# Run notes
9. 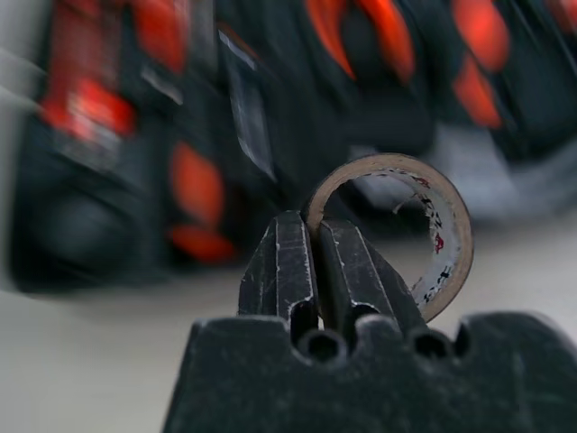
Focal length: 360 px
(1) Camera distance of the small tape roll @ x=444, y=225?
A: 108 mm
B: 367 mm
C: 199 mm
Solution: A
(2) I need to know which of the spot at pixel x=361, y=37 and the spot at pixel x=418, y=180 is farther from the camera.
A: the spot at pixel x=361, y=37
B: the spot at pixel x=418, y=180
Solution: A
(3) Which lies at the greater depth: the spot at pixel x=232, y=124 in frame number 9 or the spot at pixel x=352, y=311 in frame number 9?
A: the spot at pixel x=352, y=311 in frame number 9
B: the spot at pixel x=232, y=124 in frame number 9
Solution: B
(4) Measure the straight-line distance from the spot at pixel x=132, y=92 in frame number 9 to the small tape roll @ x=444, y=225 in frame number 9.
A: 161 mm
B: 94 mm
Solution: A
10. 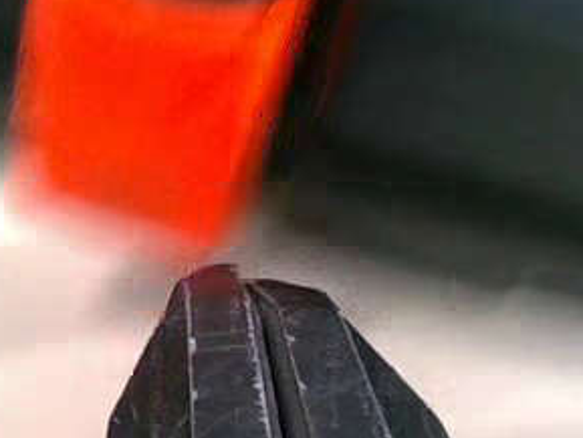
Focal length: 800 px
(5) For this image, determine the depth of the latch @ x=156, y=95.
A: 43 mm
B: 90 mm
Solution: B
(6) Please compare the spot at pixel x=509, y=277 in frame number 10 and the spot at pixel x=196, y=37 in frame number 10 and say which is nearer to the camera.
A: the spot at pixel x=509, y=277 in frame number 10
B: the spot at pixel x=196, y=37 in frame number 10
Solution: B
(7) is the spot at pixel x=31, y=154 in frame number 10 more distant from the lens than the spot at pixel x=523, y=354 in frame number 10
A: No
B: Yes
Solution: A
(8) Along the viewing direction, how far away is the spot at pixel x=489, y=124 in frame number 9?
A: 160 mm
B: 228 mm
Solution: A
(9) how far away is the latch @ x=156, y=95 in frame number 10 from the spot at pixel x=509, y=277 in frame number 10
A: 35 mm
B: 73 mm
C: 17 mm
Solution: B
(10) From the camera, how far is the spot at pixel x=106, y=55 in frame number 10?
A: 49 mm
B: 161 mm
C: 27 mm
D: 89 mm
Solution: D
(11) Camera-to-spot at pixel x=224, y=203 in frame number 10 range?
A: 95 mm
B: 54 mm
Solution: A
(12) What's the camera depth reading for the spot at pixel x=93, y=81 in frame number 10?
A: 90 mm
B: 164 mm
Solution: A
